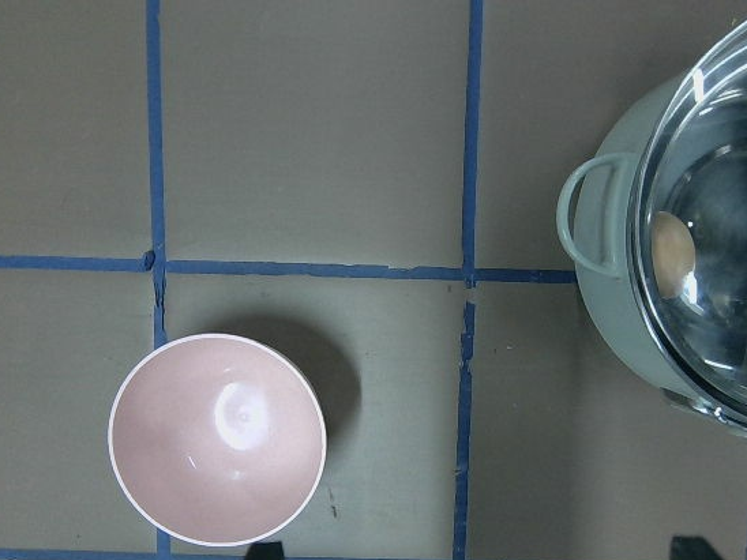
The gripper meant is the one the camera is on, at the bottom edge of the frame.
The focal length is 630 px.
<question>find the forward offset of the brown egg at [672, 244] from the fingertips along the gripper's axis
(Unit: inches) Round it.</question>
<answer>10</answer>
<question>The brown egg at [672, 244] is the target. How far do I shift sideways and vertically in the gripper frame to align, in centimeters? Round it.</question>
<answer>right by 15 / up by 8</answer>
